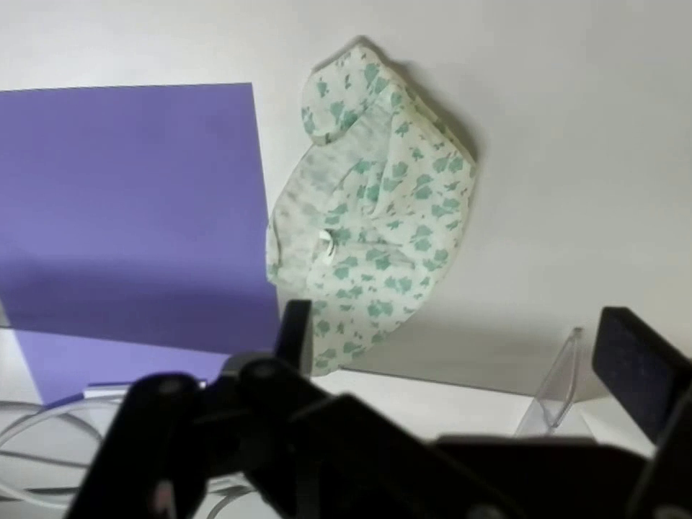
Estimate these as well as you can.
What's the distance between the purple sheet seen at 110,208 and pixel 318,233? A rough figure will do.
I get 0.19 m.

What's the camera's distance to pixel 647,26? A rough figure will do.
The camera is 0.44 m from pixel 647,26.

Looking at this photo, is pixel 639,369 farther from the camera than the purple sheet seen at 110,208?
No.

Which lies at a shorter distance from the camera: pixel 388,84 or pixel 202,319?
Pixel 388,84, I think.

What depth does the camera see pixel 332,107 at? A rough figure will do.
I'd say 0.43 m.

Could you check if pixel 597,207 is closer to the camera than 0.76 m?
Yes.

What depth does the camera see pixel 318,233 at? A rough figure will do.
About 0.49 m from the camera.

